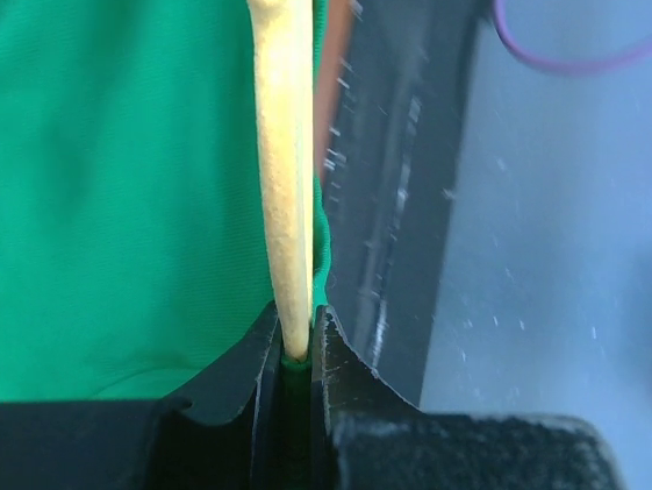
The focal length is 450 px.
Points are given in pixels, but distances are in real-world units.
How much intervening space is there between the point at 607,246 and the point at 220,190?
1.344 feet

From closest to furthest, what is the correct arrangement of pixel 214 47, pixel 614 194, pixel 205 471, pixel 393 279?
pixel 205 471, pixel 214 47, pixel 393 279, pixel 614 194

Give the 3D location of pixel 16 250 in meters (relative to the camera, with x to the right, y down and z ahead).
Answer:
(-0.142, 0.003, 0.207)

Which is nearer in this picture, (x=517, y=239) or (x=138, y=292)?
(x=138, y=292)

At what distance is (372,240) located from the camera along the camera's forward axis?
325 mm

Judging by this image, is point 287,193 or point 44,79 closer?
point 287,193

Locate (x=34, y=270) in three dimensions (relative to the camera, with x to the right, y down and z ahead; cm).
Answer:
(-13.6, 1.2, 21.0)

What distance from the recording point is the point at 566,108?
16.17 inches

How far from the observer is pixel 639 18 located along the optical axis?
45.4cm

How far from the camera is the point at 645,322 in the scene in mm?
485

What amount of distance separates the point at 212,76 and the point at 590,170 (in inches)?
14.95

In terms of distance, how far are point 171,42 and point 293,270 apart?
171mm

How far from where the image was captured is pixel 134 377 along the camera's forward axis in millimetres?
223

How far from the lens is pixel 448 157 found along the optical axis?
1.153 feet

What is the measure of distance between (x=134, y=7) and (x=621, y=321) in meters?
0.509

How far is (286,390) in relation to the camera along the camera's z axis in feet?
0.359

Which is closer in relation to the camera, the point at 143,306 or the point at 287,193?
the point at 287,193

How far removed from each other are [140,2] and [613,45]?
44.2 centimetres

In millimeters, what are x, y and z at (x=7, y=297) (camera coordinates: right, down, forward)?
(-146, 24, 207)

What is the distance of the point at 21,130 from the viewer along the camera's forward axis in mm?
207

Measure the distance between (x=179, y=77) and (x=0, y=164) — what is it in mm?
90

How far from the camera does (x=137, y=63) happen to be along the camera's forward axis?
0.214 metres

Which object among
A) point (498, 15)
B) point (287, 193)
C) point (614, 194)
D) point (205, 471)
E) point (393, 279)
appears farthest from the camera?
point (614, 194)
